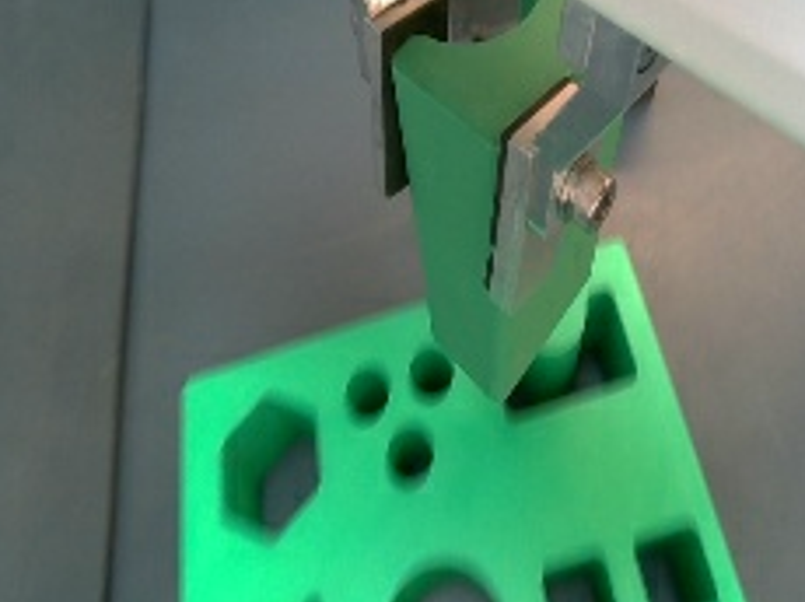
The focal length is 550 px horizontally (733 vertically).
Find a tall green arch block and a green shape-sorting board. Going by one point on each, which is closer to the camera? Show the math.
Tall green arch block: pixel (460, 106), depth: about 12.3 cm
Green shape-sorting board: pixel (554, 495), depth: about 23.6 cm
Comparison: 12.3 < 23.6
Answer: tall green arch block
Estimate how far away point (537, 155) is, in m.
0.11
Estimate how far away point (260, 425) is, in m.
0.28
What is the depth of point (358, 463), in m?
0.25
